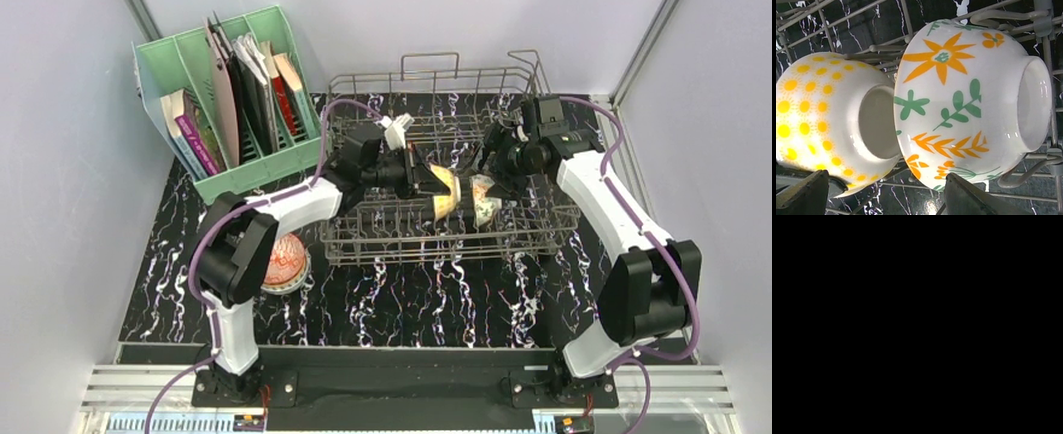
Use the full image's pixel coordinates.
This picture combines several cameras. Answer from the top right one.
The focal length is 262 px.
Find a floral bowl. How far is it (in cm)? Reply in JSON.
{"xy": [964, 94], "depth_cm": 13.1}
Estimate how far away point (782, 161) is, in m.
0.184
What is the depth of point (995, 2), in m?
0.227
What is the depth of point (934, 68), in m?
0.136
